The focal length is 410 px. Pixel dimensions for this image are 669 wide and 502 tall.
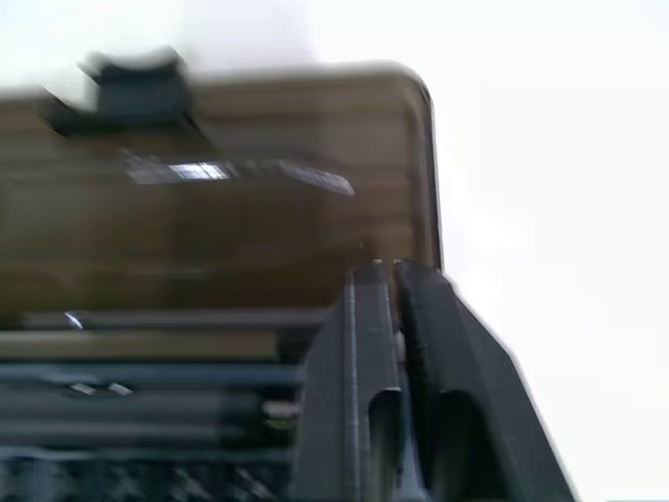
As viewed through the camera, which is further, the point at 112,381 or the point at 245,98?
the point at 245,98

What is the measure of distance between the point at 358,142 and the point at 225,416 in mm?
91

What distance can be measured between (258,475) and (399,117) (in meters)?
0.115

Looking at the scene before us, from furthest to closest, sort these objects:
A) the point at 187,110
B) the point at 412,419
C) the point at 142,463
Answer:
1. the point at 187,110
2. the point at 142,463
3. the point at 412,419

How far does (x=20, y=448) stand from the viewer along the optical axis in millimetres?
112

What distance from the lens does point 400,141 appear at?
0.135m

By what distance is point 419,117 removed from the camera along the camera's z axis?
139mm

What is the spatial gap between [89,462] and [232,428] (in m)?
0.045

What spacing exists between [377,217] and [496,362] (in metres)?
0.069

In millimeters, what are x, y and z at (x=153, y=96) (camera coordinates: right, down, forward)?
(-58, -51, 136)

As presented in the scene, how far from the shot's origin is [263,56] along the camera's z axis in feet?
0.519

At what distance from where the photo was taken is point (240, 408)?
9.8 cm

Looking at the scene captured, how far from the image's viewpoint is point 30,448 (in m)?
0.111

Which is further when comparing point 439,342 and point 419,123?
point 419,123

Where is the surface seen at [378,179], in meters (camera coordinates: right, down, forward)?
(0.016, -0.023, 0.131)

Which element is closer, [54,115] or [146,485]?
[146,485]

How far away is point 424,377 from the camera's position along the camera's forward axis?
62 mm

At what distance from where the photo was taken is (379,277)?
0.084 meters

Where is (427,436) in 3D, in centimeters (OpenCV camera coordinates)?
(1.5, 2.9, 6.3)

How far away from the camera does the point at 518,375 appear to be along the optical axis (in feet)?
0.206

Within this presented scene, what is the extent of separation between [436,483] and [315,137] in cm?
10.7

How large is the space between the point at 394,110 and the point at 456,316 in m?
0.091

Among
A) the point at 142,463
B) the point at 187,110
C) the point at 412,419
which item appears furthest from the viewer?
the point at 187,110
